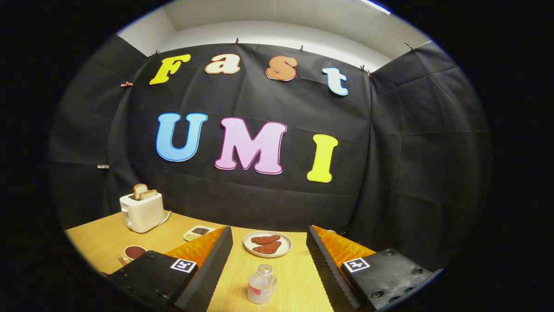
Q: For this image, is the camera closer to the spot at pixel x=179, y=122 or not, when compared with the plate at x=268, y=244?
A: No.
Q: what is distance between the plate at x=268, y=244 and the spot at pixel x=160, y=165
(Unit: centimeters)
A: 76.5cm.
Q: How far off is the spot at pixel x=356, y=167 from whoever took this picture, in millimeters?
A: 858mm.
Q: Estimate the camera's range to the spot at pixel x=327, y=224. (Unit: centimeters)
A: 80.9cm.
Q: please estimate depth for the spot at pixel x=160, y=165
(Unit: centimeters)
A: 71.2cm.
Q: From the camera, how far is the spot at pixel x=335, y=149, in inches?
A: 33.2in.
